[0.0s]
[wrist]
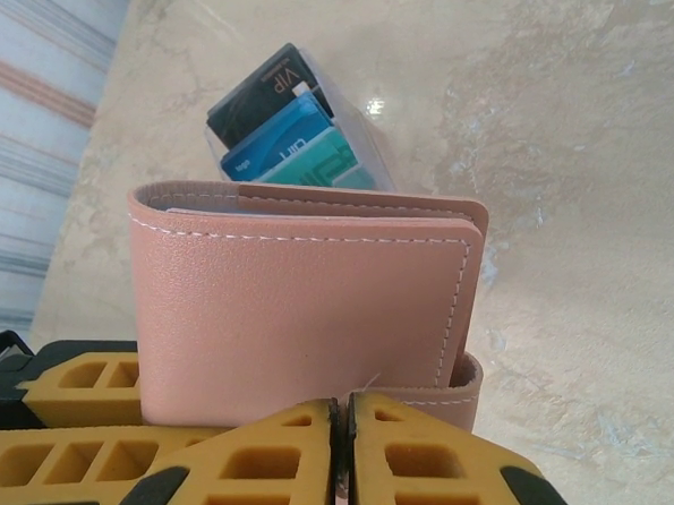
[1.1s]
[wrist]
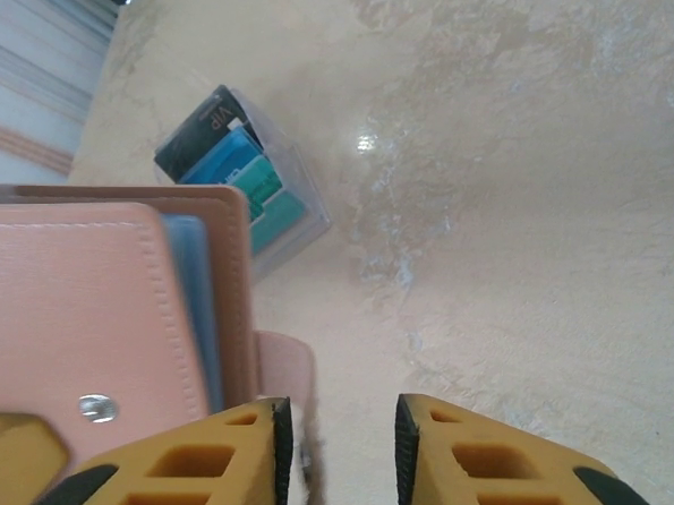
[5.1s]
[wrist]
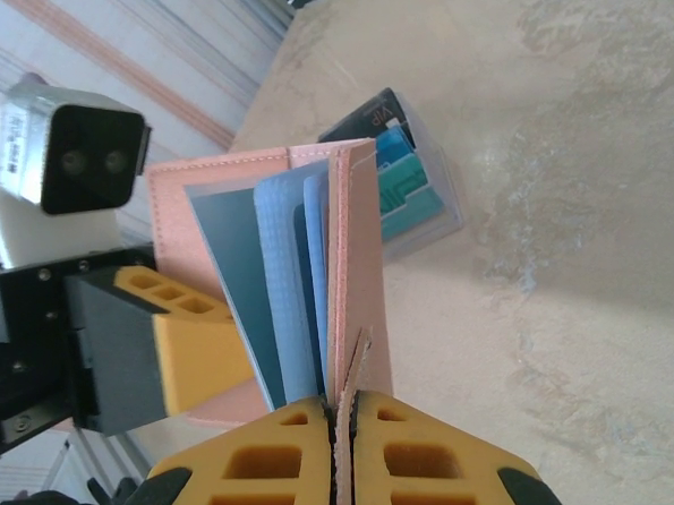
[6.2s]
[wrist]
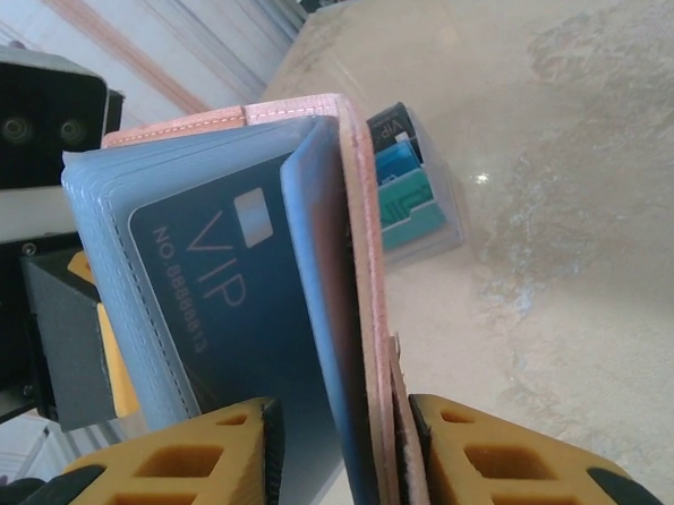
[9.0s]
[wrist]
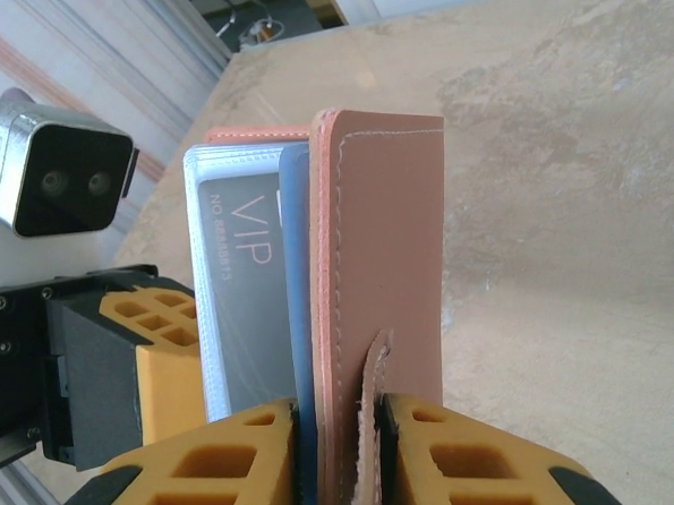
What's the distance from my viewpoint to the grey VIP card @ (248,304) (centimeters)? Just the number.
10.7
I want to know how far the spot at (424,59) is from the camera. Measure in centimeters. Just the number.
53.7
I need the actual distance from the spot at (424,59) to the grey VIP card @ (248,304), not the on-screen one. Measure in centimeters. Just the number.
51.2
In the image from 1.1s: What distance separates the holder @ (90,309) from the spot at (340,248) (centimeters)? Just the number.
24.4
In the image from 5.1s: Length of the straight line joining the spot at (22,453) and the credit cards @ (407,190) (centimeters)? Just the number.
69.0
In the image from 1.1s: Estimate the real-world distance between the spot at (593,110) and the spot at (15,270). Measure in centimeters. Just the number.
28.5
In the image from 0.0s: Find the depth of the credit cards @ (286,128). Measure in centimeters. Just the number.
31.6
